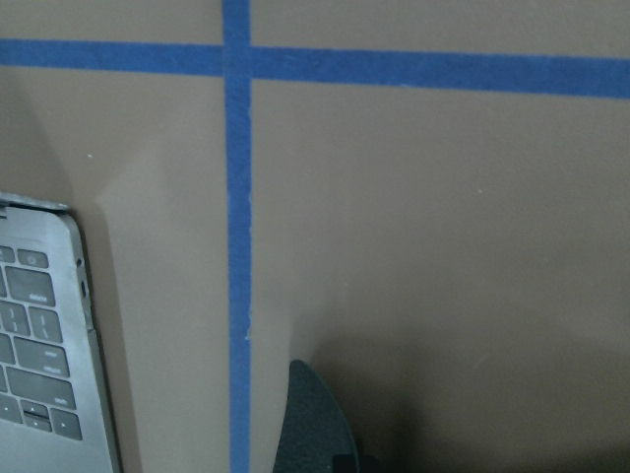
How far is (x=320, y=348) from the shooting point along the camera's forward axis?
0.18 m

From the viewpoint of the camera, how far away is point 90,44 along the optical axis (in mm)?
167

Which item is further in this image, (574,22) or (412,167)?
(412,167)

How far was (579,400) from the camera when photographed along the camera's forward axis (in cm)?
15.1

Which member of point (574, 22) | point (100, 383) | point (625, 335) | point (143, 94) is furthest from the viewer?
point (100, 383)

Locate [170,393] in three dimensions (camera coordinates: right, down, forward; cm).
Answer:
(-6.7, 7.3, 21.0)

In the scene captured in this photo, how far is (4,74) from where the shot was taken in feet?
0.60

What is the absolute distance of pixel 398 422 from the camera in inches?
6.90

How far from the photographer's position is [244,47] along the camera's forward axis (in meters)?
0.15

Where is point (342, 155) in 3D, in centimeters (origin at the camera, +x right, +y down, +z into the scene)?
(0.9, -2.6, 15.0)

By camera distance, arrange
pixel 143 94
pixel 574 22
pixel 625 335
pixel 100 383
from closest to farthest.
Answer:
pixel 574 22 < pixel 625 335 < pixel 143 94 < pixel 100 383

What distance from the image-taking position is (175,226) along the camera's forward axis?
0.590ft

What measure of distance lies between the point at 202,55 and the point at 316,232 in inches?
2.83

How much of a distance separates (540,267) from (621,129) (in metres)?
0.04

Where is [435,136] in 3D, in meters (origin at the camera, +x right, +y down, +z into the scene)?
(0.037, -0.030, 0.139)

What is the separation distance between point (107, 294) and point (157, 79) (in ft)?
0.32

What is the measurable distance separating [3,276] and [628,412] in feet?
0.83

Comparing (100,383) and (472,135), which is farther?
(100,383)

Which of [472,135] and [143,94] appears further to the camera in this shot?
[143,94]

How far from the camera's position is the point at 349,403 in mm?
180

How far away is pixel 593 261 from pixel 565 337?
0.088 feet

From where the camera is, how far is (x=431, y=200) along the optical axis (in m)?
0.15

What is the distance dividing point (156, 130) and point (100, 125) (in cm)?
2.5
